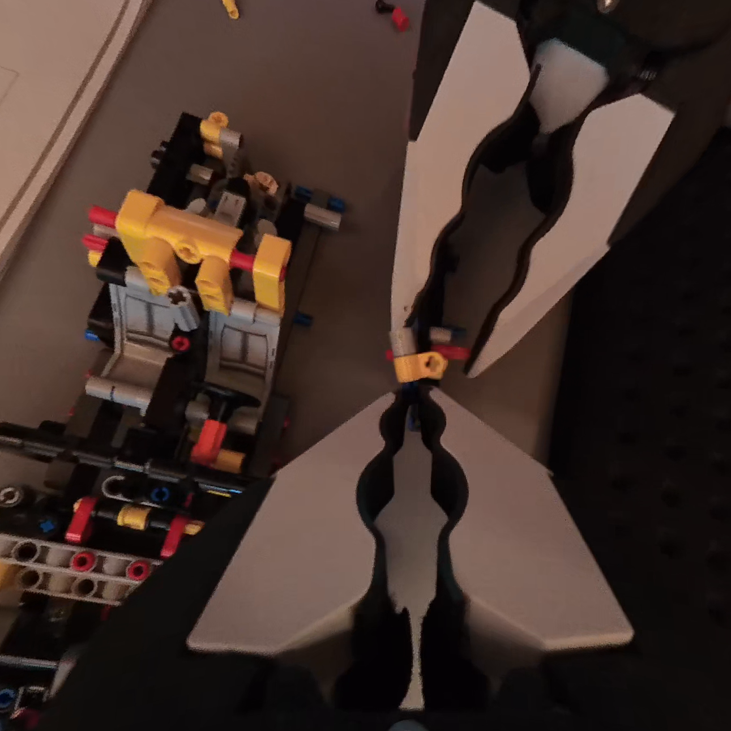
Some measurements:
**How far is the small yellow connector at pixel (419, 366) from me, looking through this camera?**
The range from the camera to the small yellow connector at pixel (419, 366) is 142 millimeters.

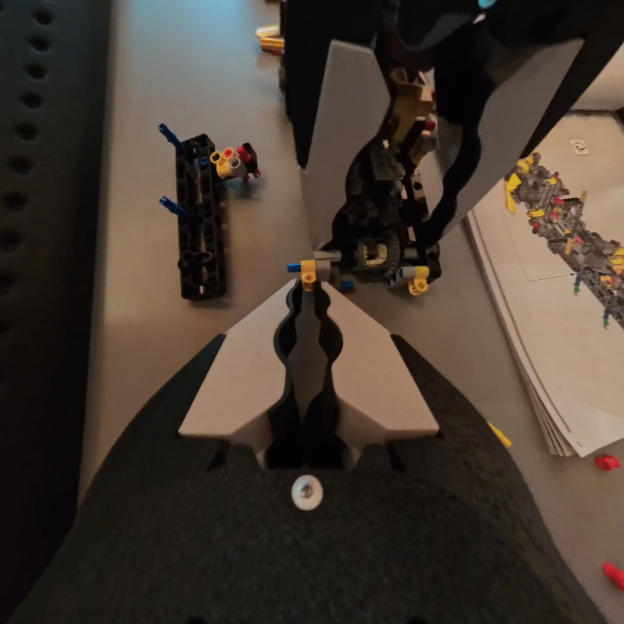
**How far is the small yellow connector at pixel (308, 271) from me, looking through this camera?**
The range from the camera to the small yellow connector at pixel (308, 271) is 144 millimeters.

